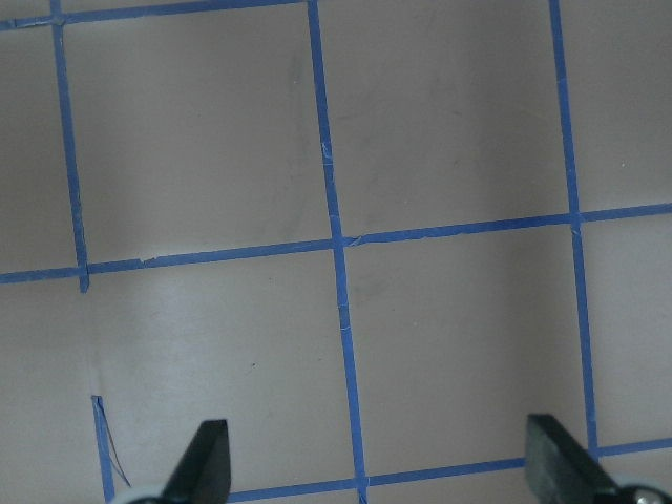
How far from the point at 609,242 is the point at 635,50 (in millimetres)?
192

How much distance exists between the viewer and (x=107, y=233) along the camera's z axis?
0.469 meters

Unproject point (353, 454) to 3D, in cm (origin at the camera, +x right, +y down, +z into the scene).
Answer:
(1.5, 20.2, 48.7)

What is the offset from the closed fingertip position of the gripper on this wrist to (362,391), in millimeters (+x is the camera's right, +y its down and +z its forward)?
(13, 81, 325)

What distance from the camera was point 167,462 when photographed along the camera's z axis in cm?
48.0

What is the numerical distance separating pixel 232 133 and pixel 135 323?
8.13 inches

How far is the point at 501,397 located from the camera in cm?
49.1

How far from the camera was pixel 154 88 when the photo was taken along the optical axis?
0.467 metres

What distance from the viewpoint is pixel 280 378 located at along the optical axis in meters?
0.481

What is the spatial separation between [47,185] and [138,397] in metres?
0.222

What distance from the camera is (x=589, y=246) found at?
1.605 ft

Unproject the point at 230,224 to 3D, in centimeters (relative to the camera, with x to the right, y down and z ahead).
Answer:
(-10.5, -2.7, 47.4)

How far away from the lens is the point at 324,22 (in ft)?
1.544

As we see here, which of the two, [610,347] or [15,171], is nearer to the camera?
[15,171]

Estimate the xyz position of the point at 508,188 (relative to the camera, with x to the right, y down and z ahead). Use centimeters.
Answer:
(16.9, -6.3, 48.4)

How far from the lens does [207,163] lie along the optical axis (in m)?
0.471

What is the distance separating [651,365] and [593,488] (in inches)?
18.57

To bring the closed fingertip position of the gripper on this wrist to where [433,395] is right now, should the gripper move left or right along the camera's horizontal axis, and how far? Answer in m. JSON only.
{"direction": "right", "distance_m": 0.083}

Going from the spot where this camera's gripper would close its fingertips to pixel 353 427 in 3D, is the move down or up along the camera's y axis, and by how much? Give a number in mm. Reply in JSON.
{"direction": "down", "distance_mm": 117}

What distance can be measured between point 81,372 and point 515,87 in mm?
507

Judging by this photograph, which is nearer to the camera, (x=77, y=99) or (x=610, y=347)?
(x=77, y=99)

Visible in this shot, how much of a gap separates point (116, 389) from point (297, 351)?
7.09 inches

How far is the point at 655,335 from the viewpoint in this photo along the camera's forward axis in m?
0.495

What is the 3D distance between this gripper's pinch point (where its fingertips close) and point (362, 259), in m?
0.325
